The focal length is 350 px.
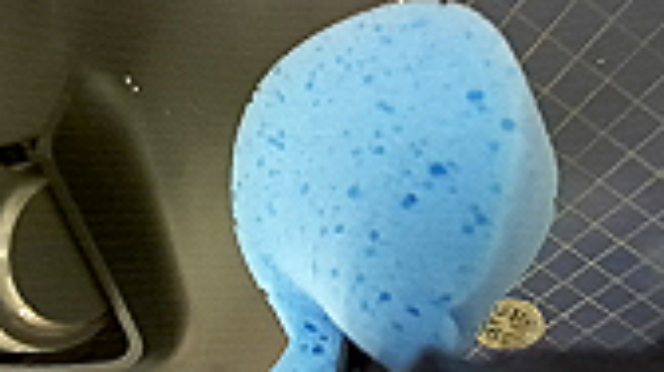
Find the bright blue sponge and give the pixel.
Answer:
(397,187)

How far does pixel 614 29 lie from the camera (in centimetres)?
43.4

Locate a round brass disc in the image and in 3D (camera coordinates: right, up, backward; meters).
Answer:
(507, 326), at (0.352, -0.260, -0.651)

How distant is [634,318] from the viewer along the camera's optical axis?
2.012 feet

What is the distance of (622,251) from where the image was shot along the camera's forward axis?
1.845ft

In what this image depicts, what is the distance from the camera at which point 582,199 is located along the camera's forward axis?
53.4 cm

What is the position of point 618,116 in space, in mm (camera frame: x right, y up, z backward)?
(413, 101, -478)

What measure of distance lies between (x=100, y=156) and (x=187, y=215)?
70 mm

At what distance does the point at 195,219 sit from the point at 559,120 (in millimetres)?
505

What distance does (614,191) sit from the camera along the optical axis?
523 mm

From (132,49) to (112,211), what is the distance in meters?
0.11

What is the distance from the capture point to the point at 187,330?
282mm

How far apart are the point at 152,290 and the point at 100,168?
99 millimetres

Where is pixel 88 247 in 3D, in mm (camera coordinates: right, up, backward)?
(-162, -40, -238)

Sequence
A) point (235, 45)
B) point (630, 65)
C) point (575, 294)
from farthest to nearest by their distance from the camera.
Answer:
point (575, 294) > point (630, 65) > point (235, 45)

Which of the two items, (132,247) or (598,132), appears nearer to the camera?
(132,247)

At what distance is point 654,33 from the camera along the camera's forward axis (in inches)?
16.99

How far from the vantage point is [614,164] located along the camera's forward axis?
1.658 ft

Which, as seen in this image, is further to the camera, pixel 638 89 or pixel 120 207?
pixel 638 89
